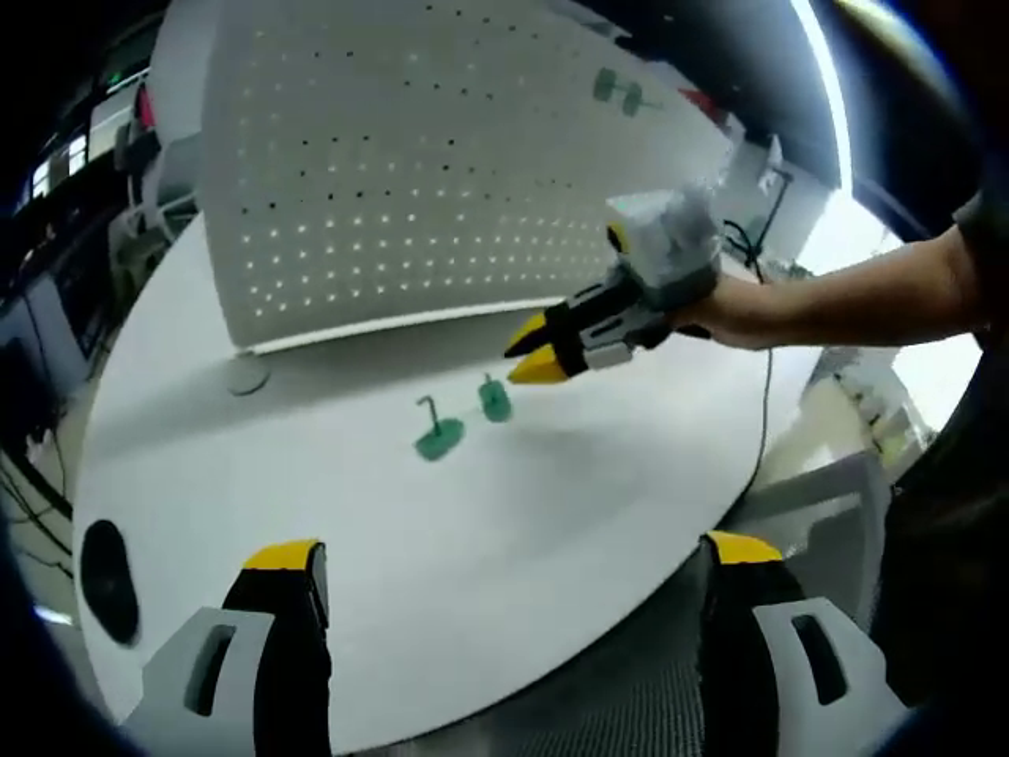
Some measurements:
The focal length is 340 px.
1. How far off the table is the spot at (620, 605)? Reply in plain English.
The spot at (620, 605) is 0.0 centimetres above the table.
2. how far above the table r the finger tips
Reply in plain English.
The fingertips are 11.1 centimetres off the table.
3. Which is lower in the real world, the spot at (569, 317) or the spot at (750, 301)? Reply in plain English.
The one that's lower is the spot at (569, 317).
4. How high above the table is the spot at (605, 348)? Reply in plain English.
The spot at (605, 348) is 11.2 centimetres above the table.
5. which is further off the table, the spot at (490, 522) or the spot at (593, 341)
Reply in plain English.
The one that's higher is the spot at (593, 341).
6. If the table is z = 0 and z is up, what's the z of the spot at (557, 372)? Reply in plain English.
Relative to the table, the height of the spot at (557, 372) is 7.6 centimetres.
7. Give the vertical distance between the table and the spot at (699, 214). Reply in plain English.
Measured up from the table, the spot at (699, 214) is at 22.1 centimetres.
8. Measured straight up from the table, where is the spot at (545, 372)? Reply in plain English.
Relative to the table, the height of the spot at (545, 372) is 7.2 centimetres.
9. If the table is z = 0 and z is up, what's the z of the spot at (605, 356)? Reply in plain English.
The spot at (605, 356) is 10.6 centimetres above the table.
